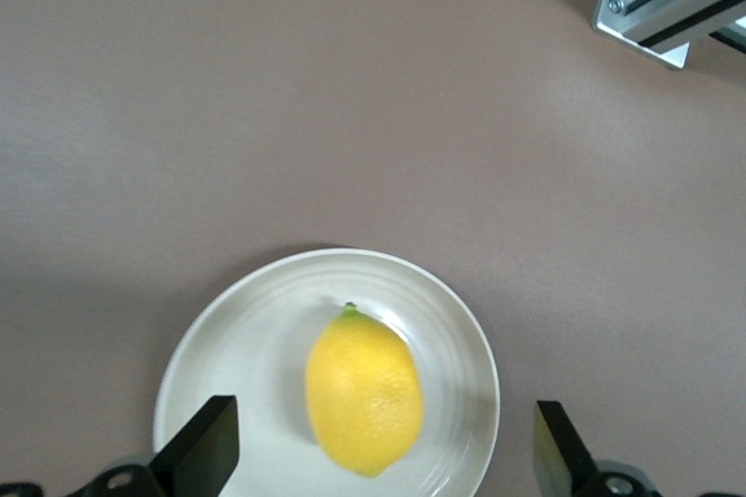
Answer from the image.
From this photo, how wide is the lemon?
7.0 cm

For this image, determine the depth of the plate.
28.7 cm

Work out how far the lemon is from the camera's viewpoint.
25.2 cm

